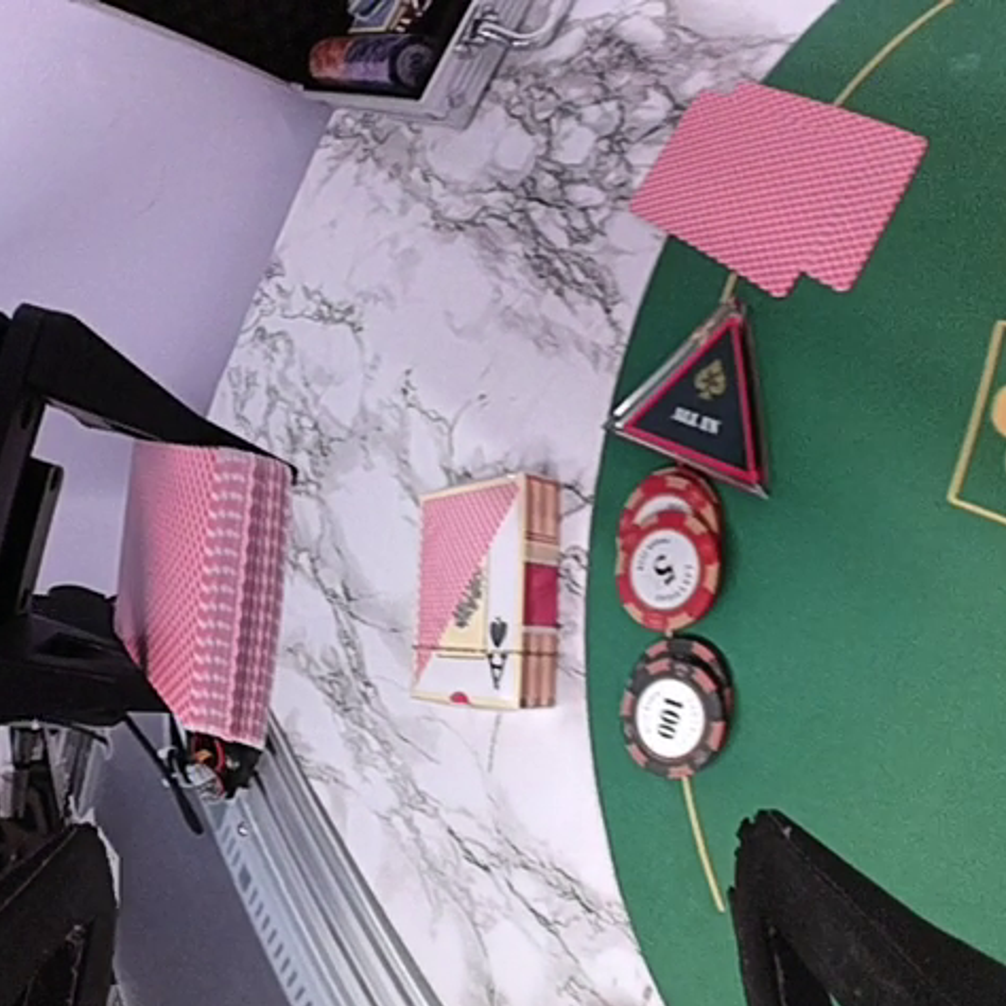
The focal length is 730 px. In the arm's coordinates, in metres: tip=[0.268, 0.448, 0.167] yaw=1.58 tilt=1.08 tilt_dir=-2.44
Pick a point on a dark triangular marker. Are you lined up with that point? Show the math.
Dark triangular marker: at (695, 412)
Spot straight below the gripper: (816, 768)
Error right in the image ≈ -0.027 m
Error up in the image ≈ 0.120 m
Image right, in the arm's axes = (cos(yaw), sin(yaw)) = (cos(1.58), sin(1.58)) = (-0.009, 1.000)
Image up, in the arm's axes = (-sin(yaw), cos(yaw)) = (-1.000, -0.009)
Move = error right * image right + error up * image up = -0.027 * (-0.009, 1.000) + 0.120 * (-1.000, -0.009) = (-0.120, -0.028) m
Target = tip + move = (0.268, 0.448) + (-0.120, -0.028) = (0.148, 0.420) m
Distance to move = sqrt((-0.120)^2 + (-0.028)^2) = 0.123 m
Lined up (within 0.02 m)? 0.123 >= 0.02, so no
